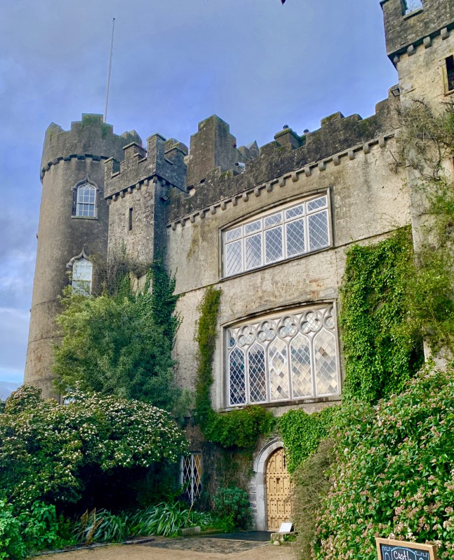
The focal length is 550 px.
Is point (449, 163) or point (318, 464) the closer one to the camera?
point (318, 464)

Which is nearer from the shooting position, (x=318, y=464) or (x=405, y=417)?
(x=405, y=417)

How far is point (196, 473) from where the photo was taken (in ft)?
50.8

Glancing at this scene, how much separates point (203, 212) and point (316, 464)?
9829mm

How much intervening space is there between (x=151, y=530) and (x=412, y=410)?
26.2ft

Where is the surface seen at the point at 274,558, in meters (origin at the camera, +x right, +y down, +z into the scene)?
(0.84, 4.92, 9.64)

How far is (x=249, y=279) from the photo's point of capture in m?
15.7

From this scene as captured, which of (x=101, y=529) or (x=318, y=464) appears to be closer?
(x=318, y=464)

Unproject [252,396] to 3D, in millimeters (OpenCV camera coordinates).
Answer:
(701, 3169, 14852)

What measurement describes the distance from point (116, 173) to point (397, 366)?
508 inches

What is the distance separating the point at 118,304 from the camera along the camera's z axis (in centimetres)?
1653

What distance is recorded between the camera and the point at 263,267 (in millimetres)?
15352

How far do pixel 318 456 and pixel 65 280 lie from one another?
14.1 metres

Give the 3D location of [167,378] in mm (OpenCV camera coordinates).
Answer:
(-1720, 2858, 15859)

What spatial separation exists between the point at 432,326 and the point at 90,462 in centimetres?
784

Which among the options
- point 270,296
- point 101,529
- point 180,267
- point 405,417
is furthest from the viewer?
point 180,267

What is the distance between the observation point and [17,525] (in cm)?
987

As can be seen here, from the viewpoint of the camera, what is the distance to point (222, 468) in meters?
14.7

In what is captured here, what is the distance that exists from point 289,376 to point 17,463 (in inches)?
264

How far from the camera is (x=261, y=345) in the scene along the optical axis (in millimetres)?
15039

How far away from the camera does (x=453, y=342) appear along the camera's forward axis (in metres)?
10.5

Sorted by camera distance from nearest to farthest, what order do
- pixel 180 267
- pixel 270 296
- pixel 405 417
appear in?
pixel 405 417 < pixel 270 296 < pixel 180 267

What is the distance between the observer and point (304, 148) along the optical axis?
49.9ft
